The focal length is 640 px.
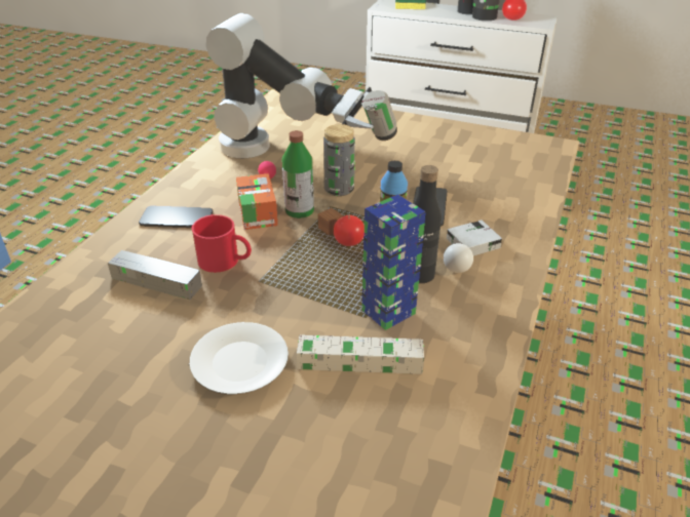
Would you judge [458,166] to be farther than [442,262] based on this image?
Yes

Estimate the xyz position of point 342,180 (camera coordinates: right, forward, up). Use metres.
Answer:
(-0.006, 1.437, 0.176)

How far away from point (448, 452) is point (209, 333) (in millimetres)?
439

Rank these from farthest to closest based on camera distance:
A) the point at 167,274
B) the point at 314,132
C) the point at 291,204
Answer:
the point at 314,132, the point at 291,204, the point at 167,274

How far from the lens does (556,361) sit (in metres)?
2.022

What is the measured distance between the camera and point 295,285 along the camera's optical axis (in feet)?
3.980

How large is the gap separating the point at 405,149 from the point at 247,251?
607mm

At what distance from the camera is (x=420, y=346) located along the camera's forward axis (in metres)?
1.035

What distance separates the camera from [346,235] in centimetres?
127.7

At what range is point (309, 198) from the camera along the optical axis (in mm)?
1379

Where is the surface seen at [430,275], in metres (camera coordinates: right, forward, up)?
(0.162, 1.216, -0.032)

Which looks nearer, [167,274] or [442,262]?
[167,274]

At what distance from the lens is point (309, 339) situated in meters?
1.047

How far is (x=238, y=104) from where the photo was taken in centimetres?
153.5

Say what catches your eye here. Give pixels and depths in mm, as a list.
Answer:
- bottle (298, 177): 1335 mm
- plate (238, 357): 1060 mm
- box (391, 260): 1026 mm

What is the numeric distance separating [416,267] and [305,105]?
2.057 feet

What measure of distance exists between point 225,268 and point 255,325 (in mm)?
188

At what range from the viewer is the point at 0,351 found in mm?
1073
